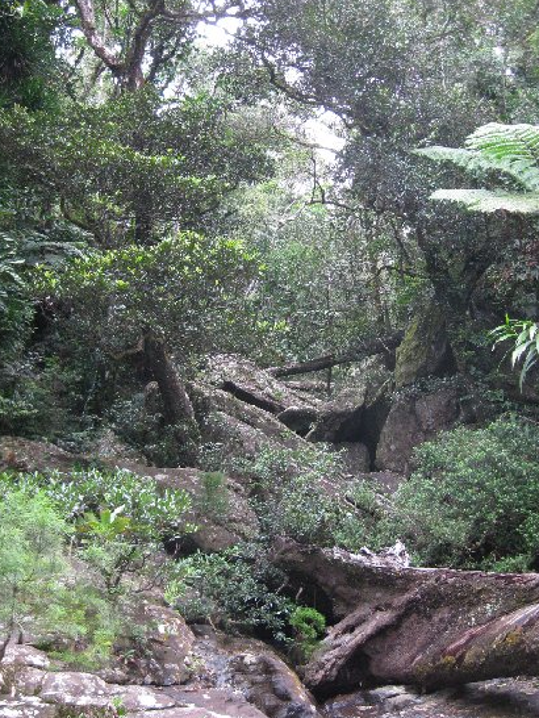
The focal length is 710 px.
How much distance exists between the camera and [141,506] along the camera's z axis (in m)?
5.19

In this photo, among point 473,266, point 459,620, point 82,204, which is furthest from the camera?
point 473,266

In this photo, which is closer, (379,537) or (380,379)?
(379,537)

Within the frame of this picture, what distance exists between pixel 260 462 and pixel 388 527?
1.62 m

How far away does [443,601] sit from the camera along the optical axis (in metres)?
5.64

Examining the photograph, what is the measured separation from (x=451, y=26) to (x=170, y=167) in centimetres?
745

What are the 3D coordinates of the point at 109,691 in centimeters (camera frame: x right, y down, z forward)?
(-89, 186, 395)

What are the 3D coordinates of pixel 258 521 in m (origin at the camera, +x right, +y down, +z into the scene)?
(-0.12, 1.81, 7.90)

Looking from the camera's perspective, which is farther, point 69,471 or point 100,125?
point 100,125

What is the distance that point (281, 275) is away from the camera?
1268 cm

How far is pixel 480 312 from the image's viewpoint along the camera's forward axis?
447 inches

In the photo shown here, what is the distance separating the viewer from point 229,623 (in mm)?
6538

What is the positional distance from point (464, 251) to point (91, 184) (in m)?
5.76

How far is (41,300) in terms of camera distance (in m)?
8.20

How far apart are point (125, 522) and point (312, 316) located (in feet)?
27.8

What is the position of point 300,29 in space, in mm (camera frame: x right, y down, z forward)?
(477, -5080, 10948)

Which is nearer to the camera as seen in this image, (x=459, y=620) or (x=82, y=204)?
(x=459, y=620)

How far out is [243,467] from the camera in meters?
8.46

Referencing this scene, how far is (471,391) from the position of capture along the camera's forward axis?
1081cm

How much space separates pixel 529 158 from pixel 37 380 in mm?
6335

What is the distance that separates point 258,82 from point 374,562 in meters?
8.59

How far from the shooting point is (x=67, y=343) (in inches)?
385

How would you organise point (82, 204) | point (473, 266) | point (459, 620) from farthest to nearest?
point (473, 266)
point (82, 204)
point (459, 620)
